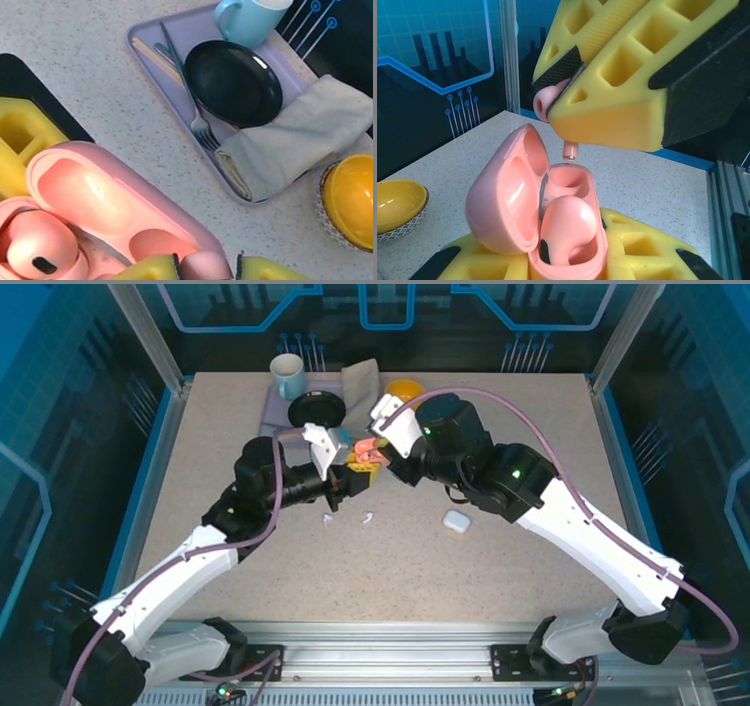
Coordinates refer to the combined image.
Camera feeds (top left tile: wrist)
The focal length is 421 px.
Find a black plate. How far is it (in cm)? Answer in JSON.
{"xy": [232, 83], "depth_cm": 59.7}
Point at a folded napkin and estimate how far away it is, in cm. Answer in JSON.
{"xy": [301, 132], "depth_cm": 55.3}
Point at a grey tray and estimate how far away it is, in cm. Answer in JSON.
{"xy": [175, 36], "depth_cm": 62.3}
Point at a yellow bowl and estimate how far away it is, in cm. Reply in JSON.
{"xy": [368, 200], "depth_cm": 52.3}
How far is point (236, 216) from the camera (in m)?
0.51
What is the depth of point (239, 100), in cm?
58.4
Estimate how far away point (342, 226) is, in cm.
46.1
